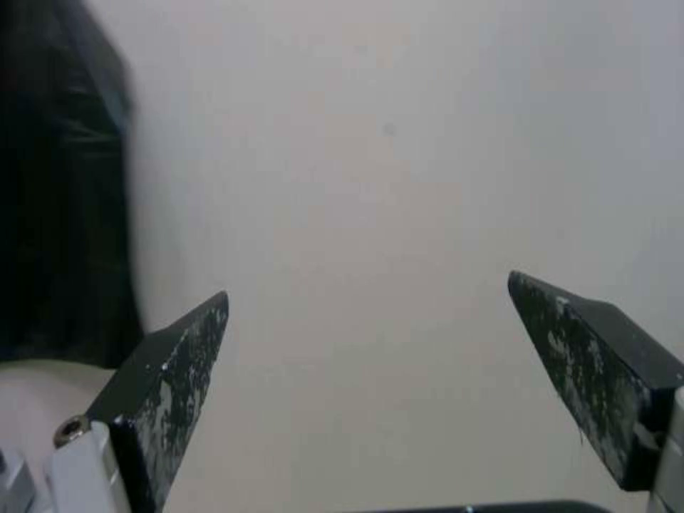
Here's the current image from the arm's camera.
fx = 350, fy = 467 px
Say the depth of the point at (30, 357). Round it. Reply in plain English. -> Around 41 cm.
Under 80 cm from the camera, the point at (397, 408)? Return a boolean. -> True
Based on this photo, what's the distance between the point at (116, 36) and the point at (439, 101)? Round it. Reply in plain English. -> Approximately 38 cm.
